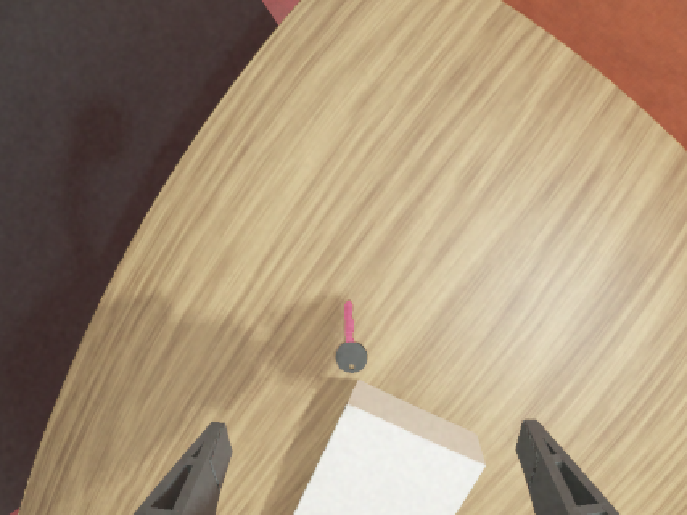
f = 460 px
Your fingertips get to the box located at 377,501 if you move the hand 3 millimetres right, 149 millimetres down and 95 millimetres forward.
My fingers reach the spot at 485,32 once I move 86 millimetres right, 151 millimetres up and 256 millimetres forward.
Laterally, the key located at 351,346 lies away from the gripper tips by 15 millimetres left.
Aiming the end effector at the spot at 534,168 requires, in the camera image, a move up.
To bring the tool in line with the spot at 534,168, nudge it right.
